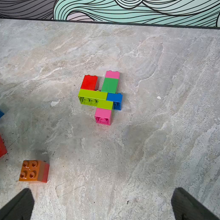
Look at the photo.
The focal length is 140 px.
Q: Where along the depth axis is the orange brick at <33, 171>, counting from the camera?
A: The camera is 22.6 centimetres from the orange brick at <33, 171>.
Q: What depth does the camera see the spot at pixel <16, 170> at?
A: 26.2 centimetres.
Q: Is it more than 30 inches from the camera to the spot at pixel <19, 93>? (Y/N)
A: N
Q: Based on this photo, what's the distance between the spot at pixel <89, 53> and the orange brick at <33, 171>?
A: My estimate is 33.0 centimetres.
